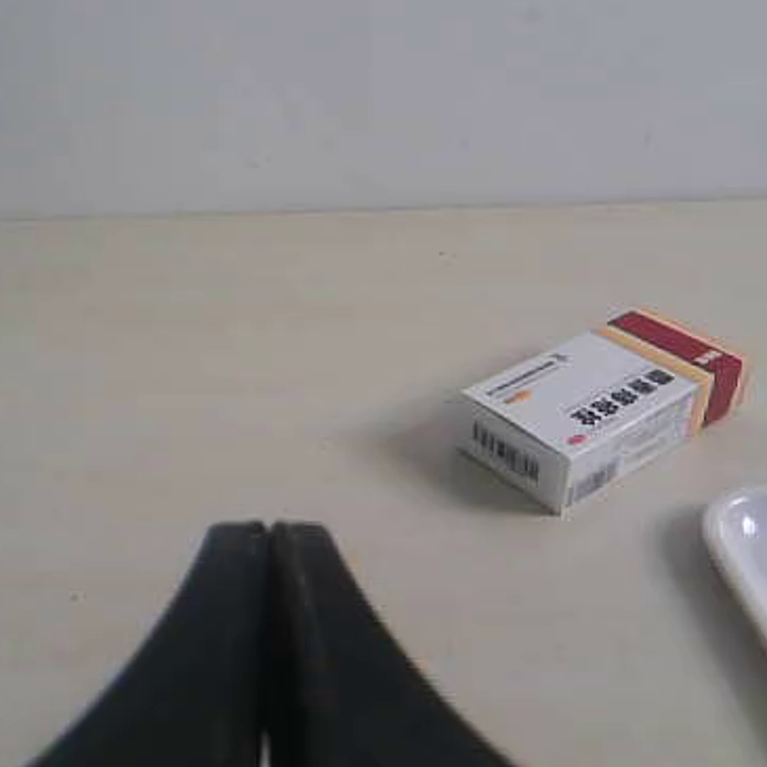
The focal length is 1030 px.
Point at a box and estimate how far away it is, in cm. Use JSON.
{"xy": [606, 417], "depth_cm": 42.1}
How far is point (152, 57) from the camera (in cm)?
64.3
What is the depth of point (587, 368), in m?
0.451
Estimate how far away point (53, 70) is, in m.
0.648
